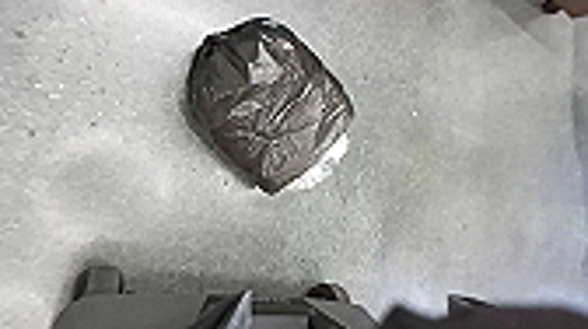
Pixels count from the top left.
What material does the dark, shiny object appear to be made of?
It appears to be made of thin, glossy plastic.
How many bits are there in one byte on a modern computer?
Eight bits
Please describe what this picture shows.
The picture shows a dark, crinkled, shiny bundle lying on a pale grey speckled surface, with dark parts of a gripper along the bottom edge.
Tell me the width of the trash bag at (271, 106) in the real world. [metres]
0.36 m
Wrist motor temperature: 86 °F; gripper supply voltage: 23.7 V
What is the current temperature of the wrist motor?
86 °F
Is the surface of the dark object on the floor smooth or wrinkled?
Wrinkled
